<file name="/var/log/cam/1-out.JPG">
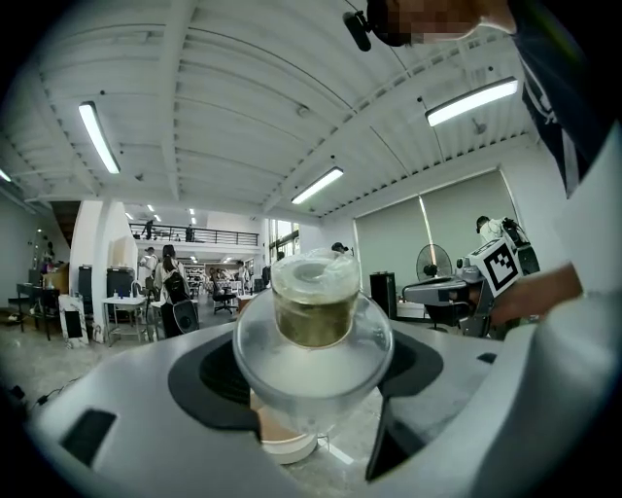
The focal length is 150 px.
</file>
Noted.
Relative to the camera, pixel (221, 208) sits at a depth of 3.0 m.
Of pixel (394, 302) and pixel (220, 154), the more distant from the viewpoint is pixel (394, 302).
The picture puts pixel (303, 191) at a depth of 2.5 m.
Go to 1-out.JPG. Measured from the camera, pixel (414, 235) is 2.9 m away.
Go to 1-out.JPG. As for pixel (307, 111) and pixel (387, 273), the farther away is pixel (387, 273).
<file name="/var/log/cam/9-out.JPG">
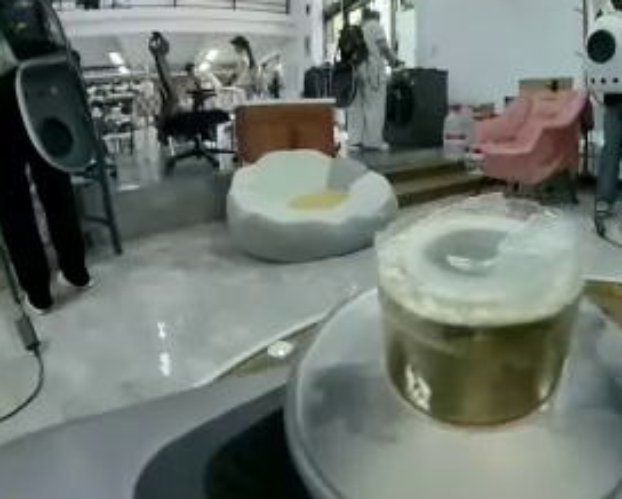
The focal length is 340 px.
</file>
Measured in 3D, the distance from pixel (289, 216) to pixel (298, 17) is 6.6 m.
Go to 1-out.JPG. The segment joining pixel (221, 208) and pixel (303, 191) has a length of 2.0 m.
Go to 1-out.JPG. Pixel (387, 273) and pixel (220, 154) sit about 3.5 m from each other.
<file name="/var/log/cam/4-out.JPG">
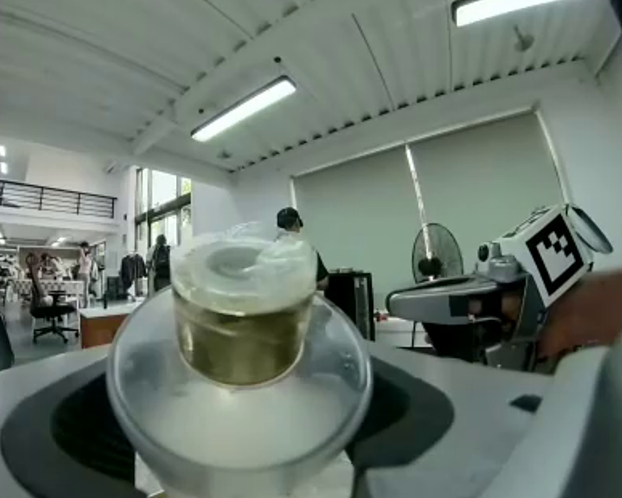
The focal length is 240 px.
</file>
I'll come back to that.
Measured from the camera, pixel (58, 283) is 2.5 m away.
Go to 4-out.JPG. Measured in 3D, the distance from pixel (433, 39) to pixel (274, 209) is 3.1 m.
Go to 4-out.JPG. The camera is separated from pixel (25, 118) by 1.2 m.
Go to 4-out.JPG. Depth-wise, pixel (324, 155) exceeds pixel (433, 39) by 1.8 m.
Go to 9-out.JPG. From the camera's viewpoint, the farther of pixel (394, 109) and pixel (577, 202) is pixel (394, 109).
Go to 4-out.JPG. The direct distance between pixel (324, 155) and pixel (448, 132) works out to 1.8 m.
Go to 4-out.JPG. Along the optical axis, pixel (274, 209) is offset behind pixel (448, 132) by 1.0 m.
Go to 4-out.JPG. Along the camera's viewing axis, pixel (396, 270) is 3.4 m out.
